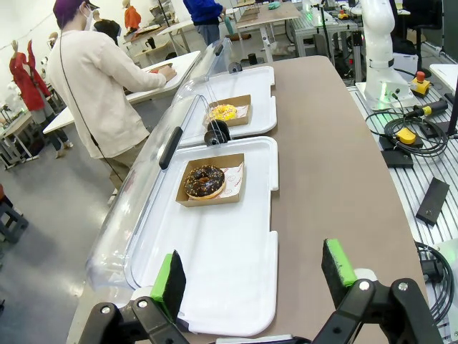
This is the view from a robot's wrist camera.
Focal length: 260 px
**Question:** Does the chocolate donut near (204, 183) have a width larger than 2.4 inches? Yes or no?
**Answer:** yes

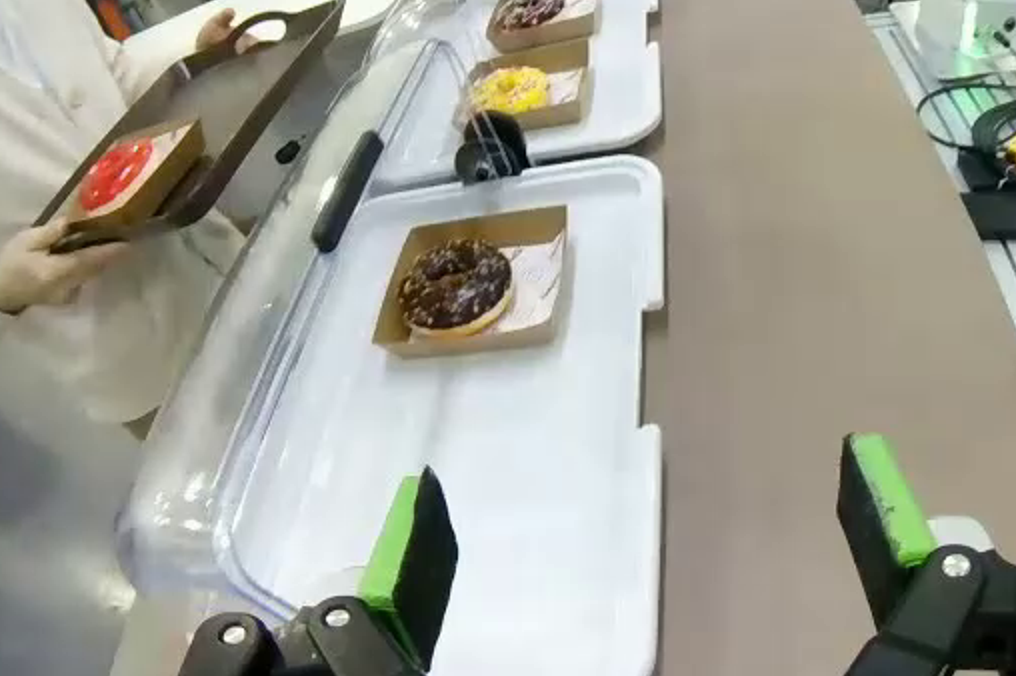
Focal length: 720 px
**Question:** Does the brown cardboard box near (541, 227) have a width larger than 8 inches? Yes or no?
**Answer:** no

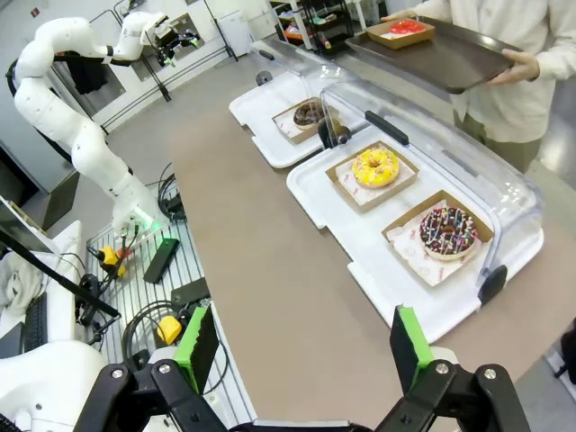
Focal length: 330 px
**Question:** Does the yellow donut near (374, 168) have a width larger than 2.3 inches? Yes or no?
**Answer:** yes

